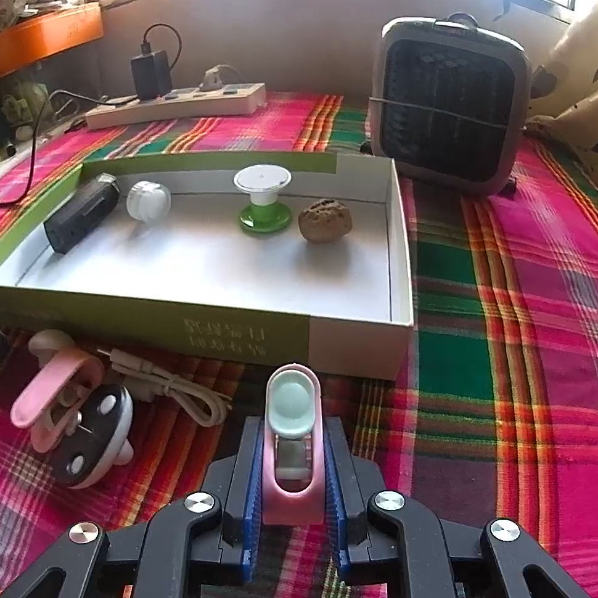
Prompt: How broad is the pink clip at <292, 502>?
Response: 1.7 centimeters

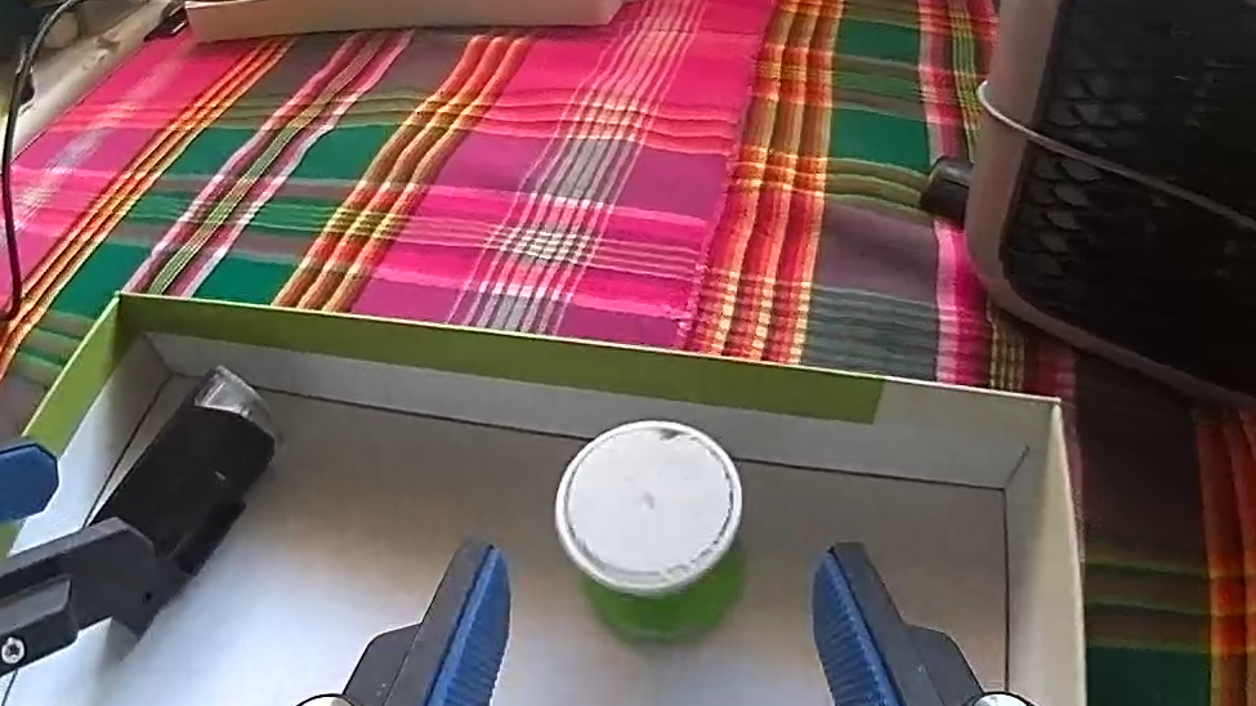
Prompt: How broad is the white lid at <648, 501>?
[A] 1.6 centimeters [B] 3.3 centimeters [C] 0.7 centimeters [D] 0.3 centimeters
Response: B

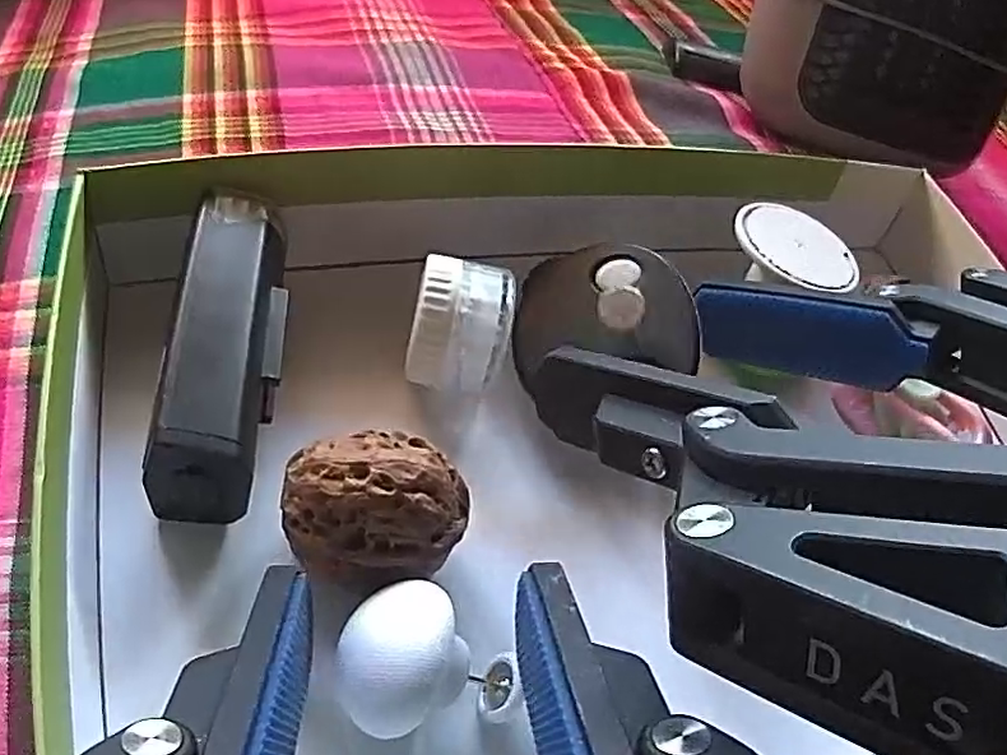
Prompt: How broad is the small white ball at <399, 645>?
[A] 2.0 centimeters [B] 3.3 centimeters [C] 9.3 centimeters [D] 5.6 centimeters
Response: A

